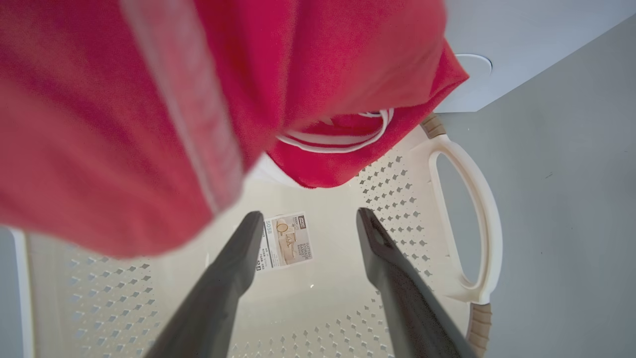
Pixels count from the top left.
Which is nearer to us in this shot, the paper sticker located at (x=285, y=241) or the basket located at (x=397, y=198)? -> the basket
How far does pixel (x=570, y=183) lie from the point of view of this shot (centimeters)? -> 35.1 cm
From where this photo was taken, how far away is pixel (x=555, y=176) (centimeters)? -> 35.0 cm
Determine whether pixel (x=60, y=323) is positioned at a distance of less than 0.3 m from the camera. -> yep
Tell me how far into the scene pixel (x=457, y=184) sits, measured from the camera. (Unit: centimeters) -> 32.5 cm
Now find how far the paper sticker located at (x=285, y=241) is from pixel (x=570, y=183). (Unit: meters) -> 0.433 m
